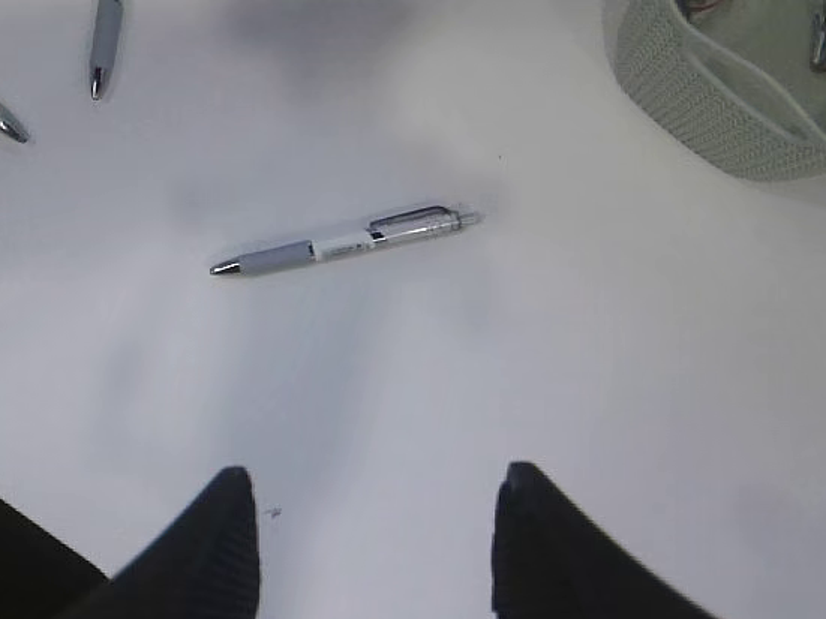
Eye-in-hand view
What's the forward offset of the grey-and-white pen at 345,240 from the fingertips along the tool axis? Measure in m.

Approximately 0.281 meters.

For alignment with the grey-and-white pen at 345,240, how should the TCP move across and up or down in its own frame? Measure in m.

It's 0.010 meters to the left and 0.046 meters down in the gripper's frame.

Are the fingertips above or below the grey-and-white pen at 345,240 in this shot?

In the shot, the fingertips are below the grey-and-white pen at 345,240.

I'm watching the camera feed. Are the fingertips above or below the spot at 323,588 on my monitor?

The fingertips appear above the spot at 323,588 in the frame.

